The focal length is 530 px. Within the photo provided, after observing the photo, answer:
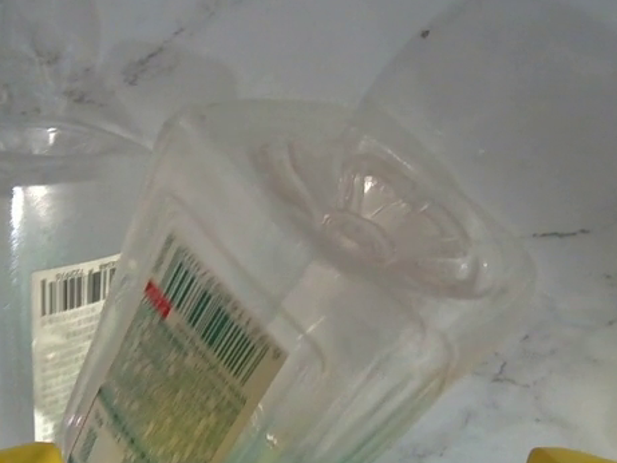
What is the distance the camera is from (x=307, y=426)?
6.8 cm

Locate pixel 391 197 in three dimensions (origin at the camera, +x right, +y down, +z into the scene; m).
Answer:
(0.018, -0.007, 0.118)

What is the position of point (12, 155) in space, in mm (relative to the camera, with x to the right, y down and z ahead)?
(-71, -18, 125)

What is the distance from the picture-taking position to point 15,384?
0.441 ft

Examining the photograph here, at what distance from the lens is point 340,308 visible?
65 millimetres

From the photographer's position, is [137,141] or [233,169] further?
[137,141]

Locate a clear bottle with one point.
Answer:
[267,348]

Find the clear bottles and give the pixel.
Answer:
(267, 388)

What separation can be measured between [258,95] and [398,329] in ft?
0.29

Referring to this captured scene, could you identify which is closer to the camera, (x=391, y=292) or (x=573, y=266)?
(x=391, y=292)

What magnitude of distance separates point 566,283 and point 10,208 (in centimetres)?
11.9

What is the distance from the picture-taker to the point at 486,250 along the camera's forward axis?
10.8cm

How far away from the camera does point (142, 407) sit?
0.276ft

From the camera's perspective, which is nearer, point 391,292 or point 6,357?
point 391,292

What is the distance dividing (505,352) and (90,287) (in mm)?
106

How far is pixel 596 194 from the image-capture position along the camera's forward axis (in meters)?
0.10

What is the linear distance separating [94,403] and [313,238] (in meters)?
0.06

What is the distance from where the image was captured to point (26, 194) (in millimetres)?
118

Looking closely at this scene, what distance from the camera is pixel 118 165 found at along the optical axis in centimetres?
13.9
